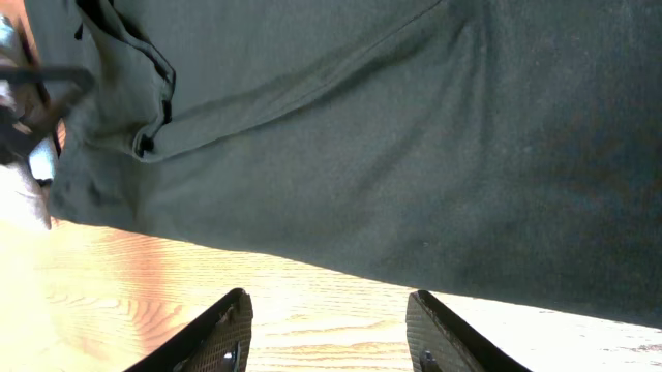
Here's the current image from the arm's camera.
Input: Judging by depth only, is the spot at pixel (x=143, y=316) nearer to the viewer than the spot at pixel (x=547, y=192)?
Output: No.
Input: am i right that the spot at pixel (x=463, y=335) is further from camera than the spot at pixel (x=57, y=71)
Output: No.
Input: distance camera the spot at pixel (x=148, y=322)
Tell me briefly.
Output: The z-distance from the camera to the spot at pixel (x=148, y=322) is 0.421m.
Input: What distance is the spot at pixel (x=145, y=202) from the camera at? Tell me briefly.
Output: The spot at pixel (x=145, y=202) has a depth from the camera of 0.354m.
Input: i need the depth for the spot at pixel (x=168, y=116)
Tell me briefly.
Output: The spot at pixel (x=168, y=116) lies at roughly 0.293m from the camera.
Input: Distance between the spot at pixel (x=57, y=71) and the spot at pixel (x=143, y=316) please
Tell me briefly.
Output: The straight-line distance between the spot at pixel (x=57, y=71) and the spot at pixel (x=143, y=316) is 0.312m.
